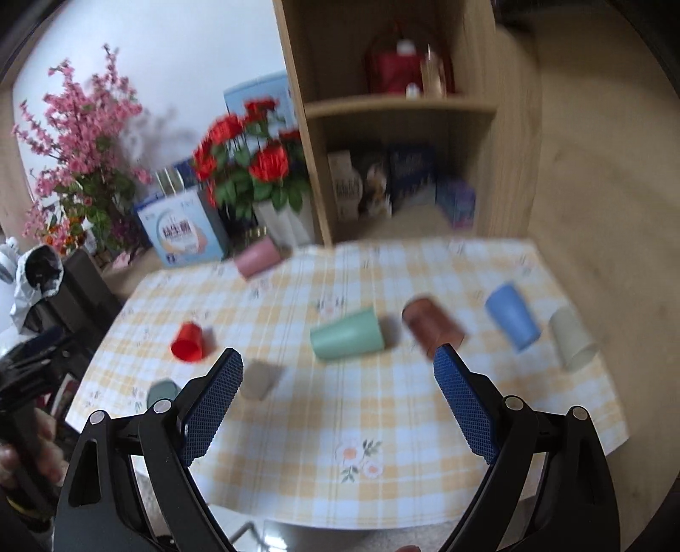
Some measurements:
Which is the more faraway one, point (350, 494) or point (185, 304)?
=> Point (185, 304)
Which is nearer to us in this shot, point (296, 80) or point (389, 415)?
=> Point (389, 415)
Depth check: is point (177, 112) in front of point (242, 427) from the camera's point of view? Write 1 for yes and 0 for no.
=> 0
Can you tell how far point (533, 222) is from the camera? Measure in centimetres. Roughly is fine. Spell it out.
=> Fifty-three centimetres
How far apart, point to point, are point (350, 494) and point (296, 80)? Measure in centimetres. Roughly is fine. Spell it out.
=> Sixty-seven centimetres
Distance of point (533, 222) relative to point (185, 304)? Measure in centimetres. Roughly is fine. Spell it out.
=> Ninety-two centimetres
